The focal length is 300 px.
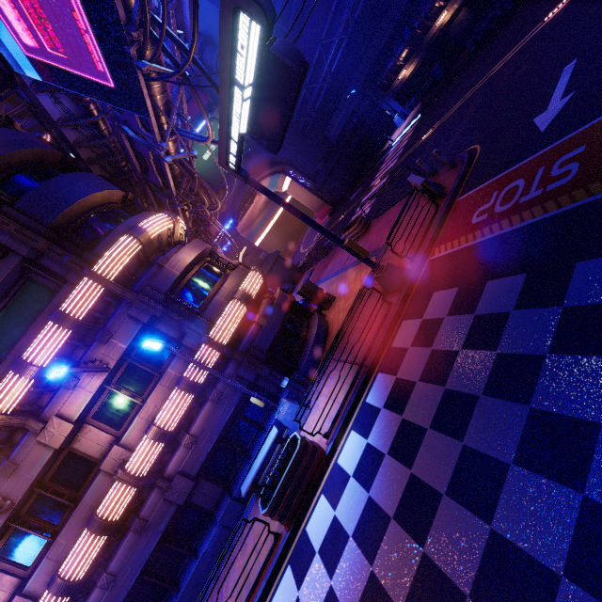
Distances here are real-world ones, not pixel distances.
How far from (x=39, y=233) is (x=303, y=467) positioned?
1213 cm

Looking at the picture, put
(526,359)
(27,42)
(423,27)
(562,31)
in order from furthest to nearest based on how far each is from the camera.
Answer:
(423,27)
(562,31)
(27,42)
(526,359)

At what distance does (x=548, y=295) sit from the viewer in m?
5.44

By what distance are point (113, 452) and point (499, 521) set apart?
11.7 m

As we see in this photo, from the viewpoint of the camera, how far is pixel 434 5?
22344 millimetres

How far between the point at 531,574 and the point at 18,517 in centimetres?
1465

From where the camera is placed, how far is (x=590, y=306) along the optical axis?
4.70 metres

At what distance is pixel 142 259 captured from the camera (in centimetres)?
1179

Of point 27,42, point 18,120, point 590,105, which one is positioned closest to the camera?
point 590,105

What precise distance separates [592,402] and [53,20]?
14.3 meters

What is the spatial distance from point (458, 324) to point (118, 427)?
12.4 m

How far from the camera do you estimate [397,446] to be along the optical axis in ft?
21.9

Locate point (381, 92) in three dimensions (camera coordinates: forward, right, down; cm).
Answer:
(2973, 794, -2058)

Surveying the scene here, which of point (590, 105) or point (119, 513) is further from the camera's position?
point (119, 513)

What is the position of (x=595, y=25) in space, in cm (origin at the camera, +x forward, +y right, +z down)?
(906, 888, -828)

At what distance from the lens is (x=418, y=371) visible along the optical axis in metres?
7.48

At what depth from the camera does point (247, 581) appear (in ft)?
28.3

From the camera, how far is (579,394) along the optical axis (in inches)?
164

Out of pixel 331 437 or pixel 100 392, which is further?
pixel 100 392

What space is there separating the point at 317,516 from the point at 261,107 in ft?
32.6

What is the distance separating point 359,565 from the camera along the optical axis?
19.1 feet

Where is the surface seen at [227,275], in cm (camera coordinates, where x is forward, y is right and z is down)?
(1445, -354, -124)

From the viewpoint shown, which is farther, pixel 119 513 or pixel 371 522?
pixel 119 513
